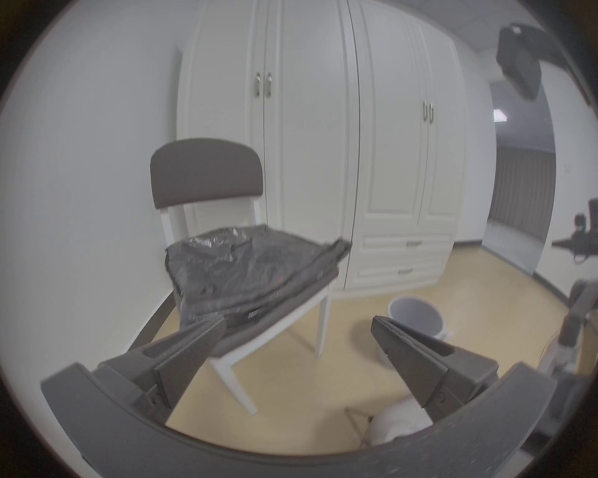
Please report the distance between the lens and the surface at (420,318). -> approx. 0.531 metres
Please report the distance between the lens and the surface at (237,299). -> approx. 0.226 metres
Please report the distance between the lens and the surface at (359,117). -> approx. 0.560 metres
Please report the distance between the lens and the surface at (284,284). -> approx. 0.277 metres
